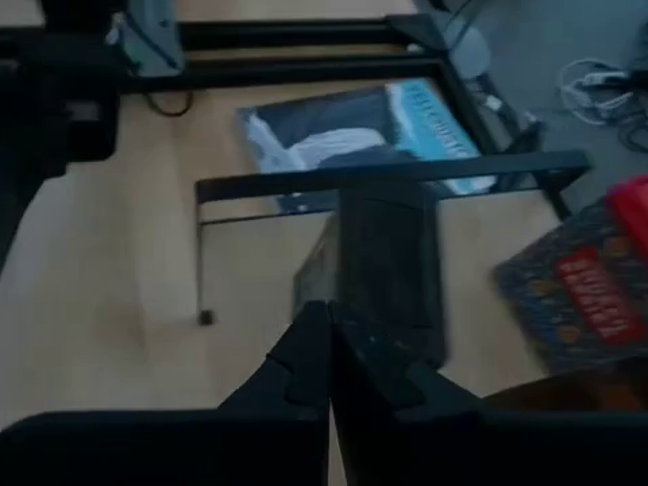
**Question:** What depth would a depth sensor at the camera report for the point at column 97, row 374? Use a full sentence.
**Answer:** In this image, the depth of the point at column 97, row 374 is roughly 29.1 cm.

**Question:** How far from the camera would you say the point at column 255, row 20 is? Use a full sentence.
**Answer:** The camera is separated from the point at column 255, row 20 by 46.0 cm.

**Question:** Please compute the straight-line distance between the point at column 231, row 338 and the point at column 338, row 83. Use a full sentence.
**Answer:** The real-world distance between the point at column 231, row 338 and the point at column 338, row 83 is approximately 29.3 cm.

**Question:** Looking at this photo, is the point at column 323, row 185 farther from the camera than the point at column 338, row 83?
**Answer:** no

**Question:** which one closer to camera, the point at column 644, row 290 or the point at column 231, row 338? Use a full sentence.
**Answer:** Depth-wise, of the point at column 644, row 290 and the point at column 231, row 338, the nearer is the point at column 644, row 290.

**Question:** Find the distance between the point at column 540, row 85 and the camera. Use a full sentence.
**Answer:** The picture puts the point at column 540, row 85 at a depth of 188.9 cm.

